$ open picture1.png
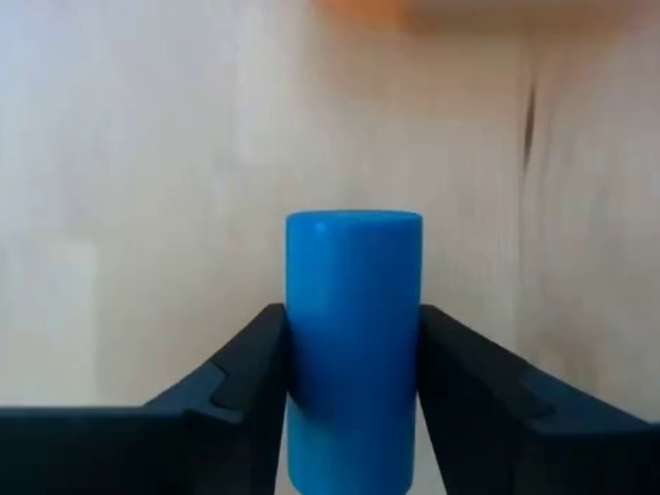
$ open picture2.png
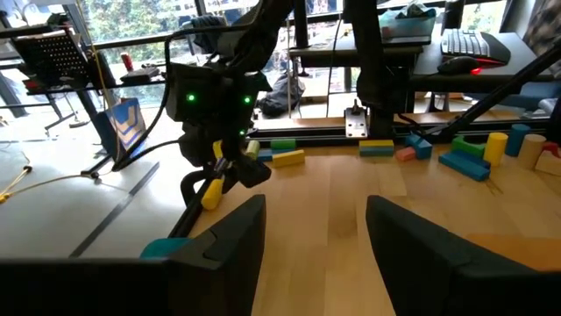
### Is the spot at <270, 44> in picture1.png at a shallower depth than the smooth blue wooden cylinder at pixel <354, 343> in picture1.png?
No

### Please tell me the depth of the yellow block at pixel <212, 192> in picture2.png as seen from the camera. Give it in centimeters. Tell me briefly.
From the lens, the yellow block at pixel <212, 192> in picture2.png is about 54.8 centimeters away.

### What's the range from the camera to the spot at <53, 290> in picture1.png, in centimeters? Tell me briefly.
The camera sees the spot at <53, 290> in picture1.png at a depth of 14.9 centimeters.

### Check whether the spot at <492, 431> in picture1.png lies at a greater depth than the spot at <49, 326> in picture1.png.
No

